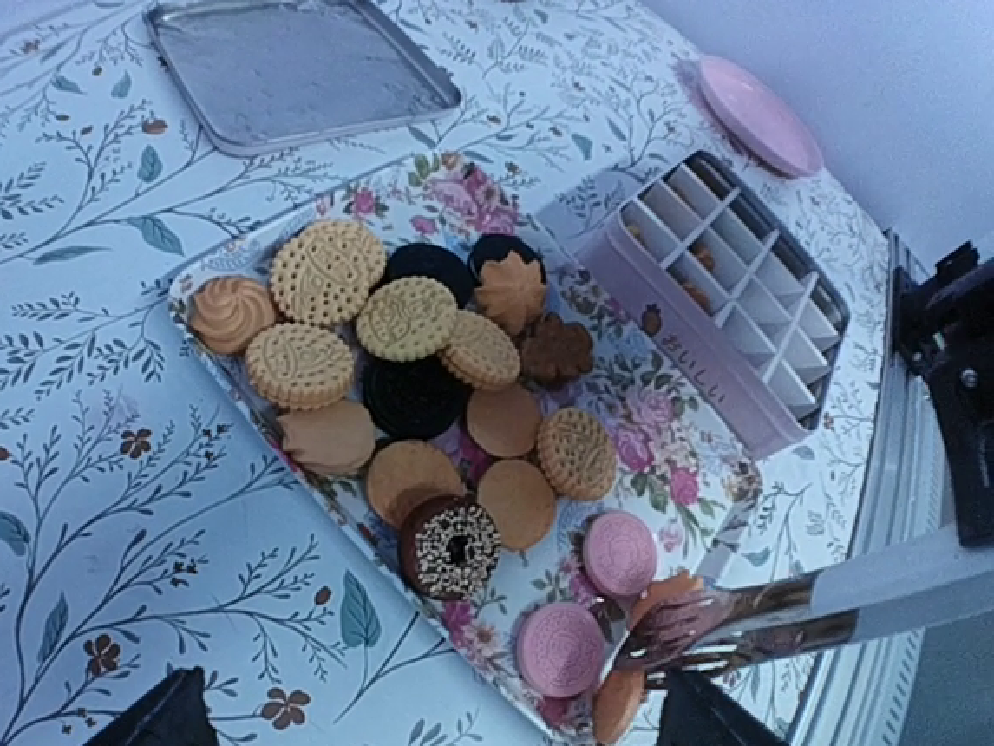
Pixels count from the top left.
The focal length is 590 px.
fingertips to the floral tray at pixel column 465, row 191 along approach axis:
32 cm
the floral tray at pixel column 465, row 191 in-plane end effector correction:
Right: 2 cm, up: 6 cm
